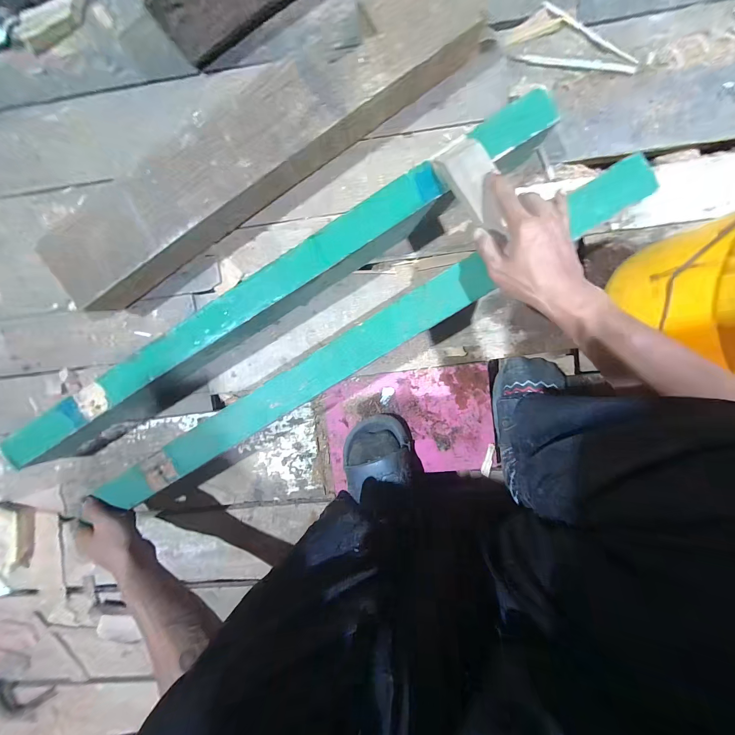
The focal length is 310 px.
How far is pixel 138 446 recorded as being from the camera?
57.5 centimetres

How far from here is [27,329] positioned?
23.17 inches

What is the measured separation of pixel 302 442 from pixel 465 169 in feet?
1.57

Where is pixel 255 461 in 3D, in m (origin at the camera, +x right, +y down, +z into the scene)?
(-0.206, 0.173, 0.567)

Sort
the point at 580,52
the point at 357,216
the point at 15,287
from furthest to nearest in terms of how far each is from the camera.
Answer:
1. the point at 15,287
2. the point at 580,52
3. the point at 357,216

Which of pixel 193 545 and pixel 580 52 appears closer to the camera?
pixel 580 52

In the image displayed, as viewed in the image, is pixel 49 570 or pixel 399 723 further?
pixel 49 570

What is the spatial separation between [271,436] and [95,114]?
600 millimetres

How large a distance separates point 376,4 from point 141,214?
41.6 cm

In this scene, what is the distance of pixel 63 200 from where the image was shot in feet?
1.75

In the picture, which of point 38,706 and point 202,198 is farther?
point 38,706

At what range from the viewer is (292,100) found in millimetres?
417

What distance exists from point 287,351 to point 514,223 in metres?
0.38

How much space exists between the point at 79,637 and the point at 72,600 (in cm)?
7.1

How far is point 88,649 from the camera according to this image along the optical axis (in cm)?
64.4

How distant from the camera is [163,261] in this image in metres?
0.51

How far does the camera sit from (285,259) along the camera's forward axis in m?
0.43

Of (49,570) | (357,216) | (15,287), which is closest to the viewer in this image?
(357,216)

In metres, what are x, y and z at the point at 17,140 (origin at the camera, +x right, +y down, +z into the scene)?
(-0.565, -0.366, 0.499)

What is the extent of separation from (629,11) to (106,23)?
2.660 ft

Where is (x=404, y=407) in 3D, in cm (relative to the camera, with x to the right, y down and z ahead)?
(6.5, 7.1, 54.3)

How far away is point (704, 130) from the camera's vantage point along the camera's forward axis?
45.4cm

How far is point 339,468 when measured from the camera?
1.848 feet
